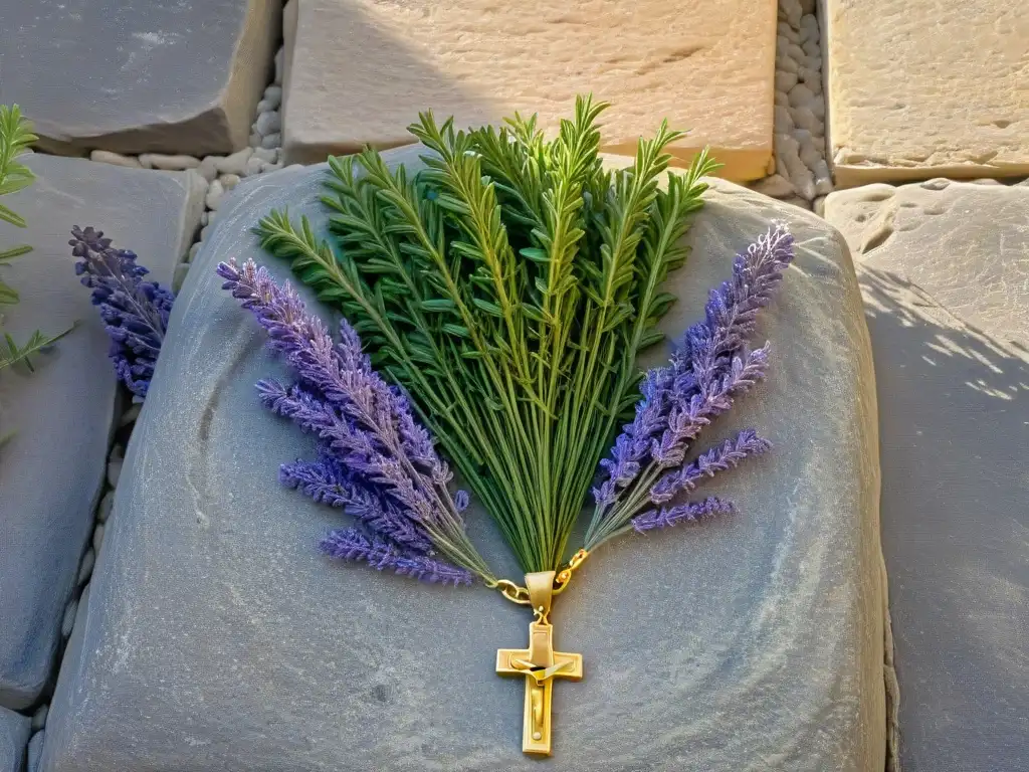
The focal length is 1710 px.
**What's the overall length of the gold crucifix pendant at (539, 666) in cm? Roughly is fine. Leave out the unit.**
5

**What's the overall length of the purple lavender bud at (356, 439) in cm? Roughly is fine. Leave out the unit.**
12

**What's the overall length of the lavender sprig at (690, 402) in cm? Roughly is fine. Leave out the unit.**
12

